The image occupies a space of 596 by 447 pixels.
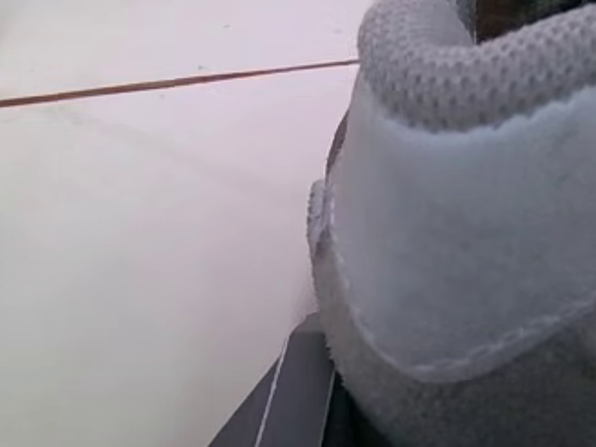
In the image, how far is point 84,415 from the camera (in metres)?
0.115

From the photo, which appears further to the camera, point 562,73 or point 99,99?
point 99,99

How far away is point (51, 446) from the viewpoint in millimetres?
112

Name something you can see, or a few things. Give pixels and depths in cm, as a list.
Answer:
- small grey shoe (526, 249): 5.4 cm

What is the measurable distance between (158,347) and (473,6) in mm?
81

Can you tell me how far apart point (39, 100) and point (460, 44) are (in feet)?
0.550

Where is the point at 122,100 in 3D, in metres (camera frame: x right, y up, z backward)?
(-0.045, 0.032, -0.199)

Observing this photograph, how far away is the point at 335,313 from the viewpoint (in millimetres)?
70

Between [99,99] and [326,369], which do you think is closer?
[326,369]

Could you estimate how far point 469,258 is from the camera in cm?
5.6

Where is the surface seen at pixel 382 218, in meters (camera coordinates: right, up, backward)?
(0.007, 0.000, -0.060)

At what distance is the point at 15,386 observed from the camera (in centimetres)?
12.4

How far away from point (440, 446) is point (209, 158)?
11.6cm

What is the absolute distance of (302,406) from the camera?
7.0 centimetres

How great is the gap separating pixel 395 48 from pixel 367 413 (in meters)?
0.035

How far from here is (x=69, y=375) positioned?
123 millimetres

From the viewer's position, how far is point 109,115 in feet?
0.640

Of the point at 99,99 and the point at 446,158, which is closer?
the point at 446,158
